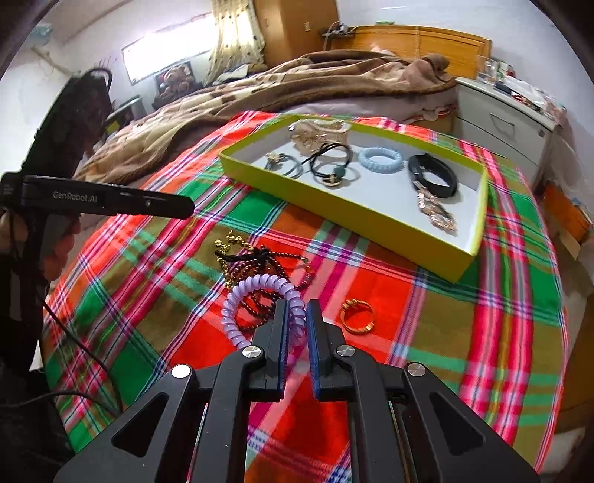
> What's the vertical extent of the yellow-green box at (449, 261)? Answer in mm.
32
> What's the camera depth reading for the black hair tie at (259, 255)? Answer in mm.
168
